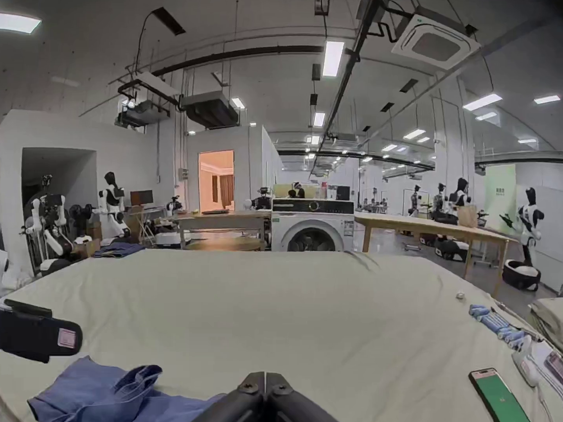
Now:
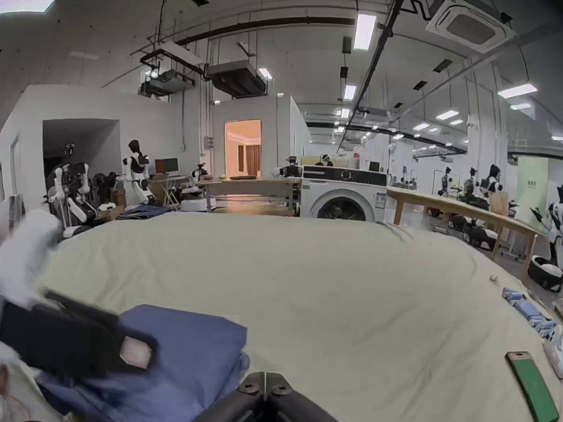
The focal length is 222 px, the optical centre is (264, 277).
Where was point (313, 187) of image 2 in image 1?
[283, 220]
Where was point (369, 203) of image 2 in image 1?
[337, 231]
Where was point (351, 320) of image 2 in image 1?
[314, 356]
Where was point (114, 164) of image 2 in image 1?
[90, 195]
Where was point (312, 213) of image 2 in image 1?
[283, 245]
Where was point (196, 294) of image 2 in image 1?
[169, 338]
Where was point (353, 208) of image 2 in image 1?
[323, 237]
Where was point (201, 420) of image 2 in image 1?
on the gripper
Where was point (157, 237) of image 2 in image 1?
[132, 277]
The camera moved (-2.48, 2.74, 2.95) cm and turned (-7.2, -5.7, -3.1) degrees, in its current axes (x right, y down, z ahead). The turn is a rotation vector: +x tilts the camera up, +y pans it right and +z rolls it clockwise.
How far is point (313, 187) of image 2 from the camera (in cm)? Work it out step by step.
Same point in image 1: (283, 220)
Lens distortion: too large to triangulate
Depth ≈ 129.3 cm
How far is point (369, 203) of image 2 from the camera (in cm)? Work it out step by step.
Same point in image 1: (337, 231)
Lens distortion: too large to triangulate
Depth ≈ 124.2 cm
